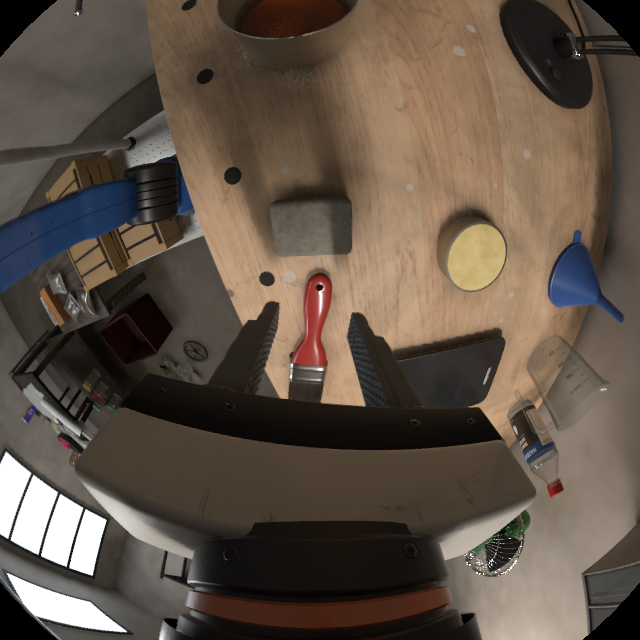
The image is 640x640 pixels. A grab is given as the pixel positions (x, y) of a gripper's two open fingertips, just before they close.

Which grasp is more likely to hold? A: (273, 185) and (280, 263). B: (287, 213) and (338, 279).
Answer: A

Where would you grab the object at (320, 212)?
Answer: [[309, 185], [314, 259]]

